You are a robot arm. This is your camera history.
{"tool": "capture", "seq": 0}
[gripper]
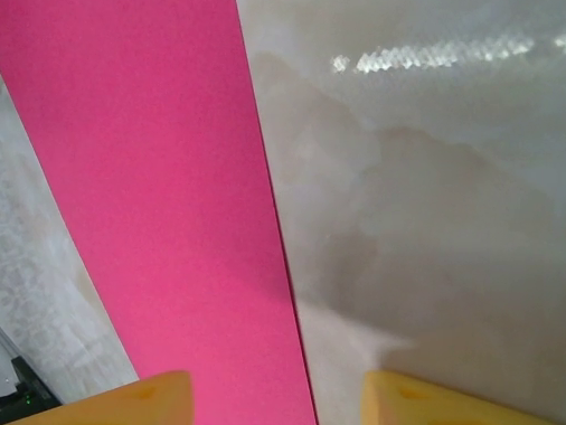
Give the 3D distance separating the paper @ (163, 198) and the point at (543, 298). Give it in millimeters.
98mm
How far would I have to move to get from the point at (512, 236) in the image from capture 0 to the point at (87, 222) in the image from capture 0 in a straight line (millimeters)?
159mm
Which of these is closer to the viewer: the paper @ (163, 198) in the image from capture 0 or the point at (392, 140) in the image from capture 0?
the point at (392, 140) in the image from capture 0
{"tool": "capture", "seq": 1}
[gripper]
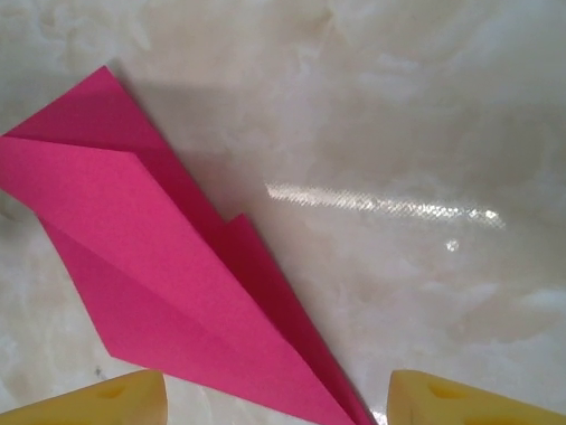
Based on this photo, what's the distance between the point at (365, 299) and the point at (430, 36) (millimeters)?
89mm
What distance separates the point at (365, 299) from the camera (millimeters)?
154mm
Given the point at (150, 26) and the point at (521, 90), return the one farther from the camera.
the point at (150, 26)
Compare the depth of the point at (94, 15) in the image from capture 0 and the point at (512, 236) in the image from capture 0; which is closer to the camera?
the point at (512, 236) in the image from capture 0
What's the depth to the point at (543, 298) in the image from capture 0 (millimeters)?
63mm
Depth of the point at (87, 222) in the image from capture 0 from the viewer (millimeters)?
176mm
